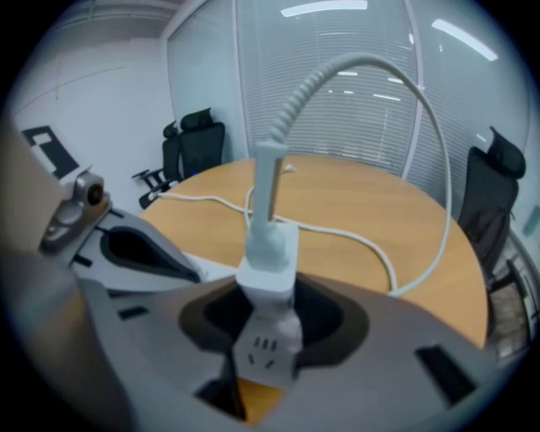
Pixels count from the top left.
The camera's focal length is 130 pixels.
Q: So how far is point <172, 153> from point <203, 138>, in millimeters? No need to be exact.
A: Approx. 578 mm.
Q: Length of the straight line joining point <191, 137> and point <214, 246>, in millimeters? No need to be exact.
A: Approx. 1240 mm.
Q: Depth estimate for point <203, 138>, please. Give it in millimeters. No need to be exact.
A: Approx. 930 mm.
